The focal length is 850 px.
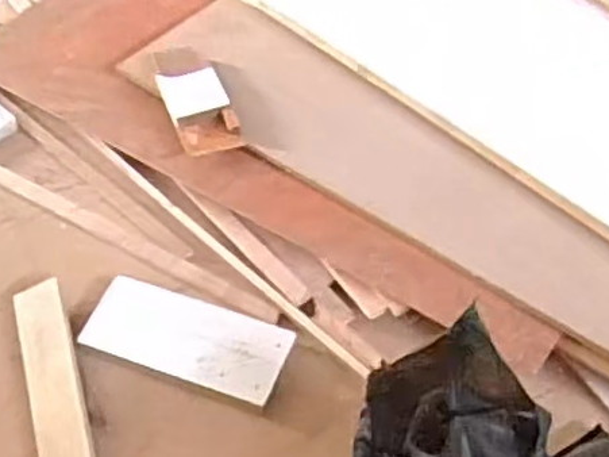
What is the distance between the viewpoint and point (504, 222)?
2.930 ft

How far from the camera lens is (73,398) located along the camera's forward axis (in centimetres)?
80.1

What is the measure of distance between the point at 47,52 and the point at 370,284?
0.549 metres

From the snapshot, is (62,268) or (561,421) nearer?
(561,421)

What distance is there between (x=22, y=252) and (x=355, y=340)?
390 mm

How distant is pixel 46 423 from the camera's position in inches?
31.13

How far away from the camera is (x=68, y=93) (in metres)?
1.044

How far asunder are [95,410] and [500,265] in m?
0.437

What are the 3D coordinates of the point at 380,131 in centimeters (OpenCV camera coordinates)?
(8.6, -10.9, 96.3)

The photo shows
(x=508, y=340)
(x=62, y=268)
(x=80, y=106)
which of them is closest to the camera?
(x=508, y=340)

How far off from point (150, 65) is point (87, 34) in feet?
0.408

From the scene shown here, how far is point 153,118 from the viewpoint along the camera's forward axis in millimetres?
992

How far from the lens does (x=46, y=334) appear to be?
82.8 centimetres

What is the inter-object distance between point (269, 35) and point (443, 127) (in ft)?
0.812

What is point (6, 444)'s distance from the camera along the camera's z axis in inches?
32.34

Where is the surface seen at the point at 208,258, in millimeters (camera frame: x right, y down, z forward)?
(-103, 33, 905)

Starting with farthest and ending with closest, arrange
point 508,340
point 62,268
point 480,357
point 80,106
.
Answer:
point 80,106 → point 62,268 → point 508,340 → point 480,357

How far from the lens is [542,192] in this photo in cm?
87.0

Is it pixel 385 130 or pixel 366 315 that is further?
pixel 385 130

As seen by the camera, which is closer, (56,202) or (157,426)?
(157,426)

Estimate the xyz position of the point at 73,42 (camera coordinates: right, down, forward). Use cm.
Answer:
(-30.0, -24.1, 109.4)

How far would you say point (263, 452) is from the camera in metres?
0.769

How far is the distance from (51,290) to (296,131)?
13.10 inches
